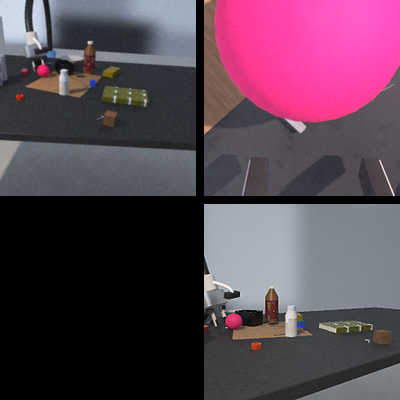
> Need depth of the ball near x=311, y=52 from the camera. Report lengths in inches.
About 2.5 in.
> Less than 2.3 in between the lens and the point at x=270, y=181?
No.
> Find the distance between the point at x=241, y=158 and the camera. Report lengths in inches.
About 5.7 in.
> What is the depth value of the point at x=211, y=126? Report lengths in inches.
About 5.6 in.
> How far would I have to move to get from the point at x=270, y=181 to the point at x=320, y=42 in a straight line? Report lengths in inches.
About 4.2 in.
